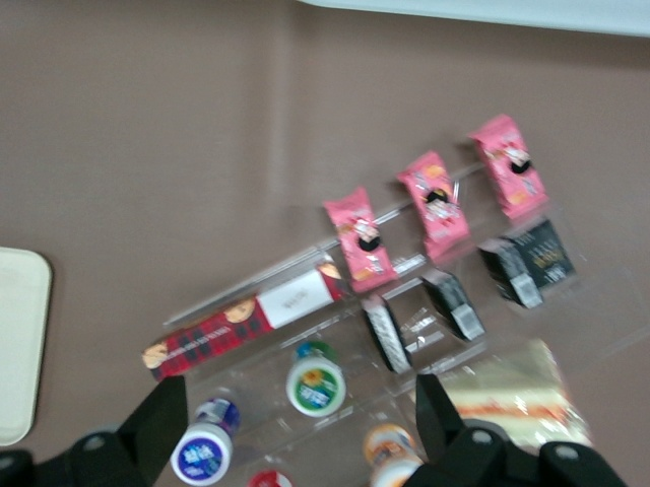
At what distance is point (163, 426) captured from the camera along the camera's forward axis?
12.0cm

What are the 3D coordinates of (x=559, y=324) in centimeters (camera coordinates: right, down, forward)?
(33.8, 11.8, 57.2)

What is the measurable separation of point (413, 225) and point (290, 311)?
0.23 metres

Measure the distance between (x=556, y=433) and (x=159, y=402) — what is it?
1.062ft

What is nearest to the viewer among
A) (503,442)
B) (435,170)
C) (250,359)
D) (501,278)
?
(503,442)

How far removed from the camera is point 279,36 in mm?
546

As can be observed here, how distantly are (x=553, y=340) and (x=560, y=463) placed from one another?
22.35 inches

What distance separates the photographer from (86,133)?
53.7 centimetres

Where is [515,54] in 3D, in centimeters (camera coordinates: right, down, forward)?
(26.9, -27.6, 56.2)

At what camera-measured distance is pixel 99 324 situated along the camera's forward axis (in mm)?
541

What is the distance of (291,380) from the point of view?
38.5cm

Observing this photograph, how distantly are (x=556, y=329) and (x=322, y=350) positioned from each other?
366 mm

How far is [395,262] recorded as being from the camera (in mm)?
555

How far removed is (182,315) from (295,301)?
20.1cm

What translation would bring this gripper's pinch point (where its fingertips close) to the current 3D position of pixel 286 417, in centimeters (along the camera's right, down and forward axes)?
(-5.0, 19.0, 39.2)

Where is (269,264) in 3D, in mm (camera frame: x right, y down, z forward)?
(-84, 28, 551)

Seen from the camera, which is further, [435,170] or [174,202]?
[174,202]

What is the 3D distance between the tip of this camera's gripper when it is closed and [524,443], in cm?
28.1

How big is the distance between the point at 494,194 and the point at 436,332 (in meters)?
0.21

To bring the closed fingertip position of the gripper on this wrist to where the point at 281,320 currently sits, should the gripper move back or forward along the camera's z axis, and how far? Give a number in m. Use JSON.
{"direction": "forward", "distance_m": 0.285}

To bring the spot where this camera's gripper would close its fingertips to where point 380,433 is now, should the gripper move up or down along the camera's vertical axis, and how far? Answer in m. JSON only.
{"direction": "down", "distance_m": 0.141}

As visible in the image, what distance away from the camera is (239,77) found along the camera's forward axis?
54.5 cm

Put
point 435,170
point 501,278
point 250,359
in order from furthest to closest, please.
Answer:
point 250,359 → point 435,170 → point 501,278

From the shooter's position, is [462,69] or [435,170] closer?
[435,170]

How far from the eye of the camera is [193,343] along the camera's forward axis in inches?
17.15

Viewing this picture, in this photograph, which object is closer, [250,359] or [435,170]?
[435,170]

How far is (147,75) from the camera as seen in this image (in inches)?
21.21
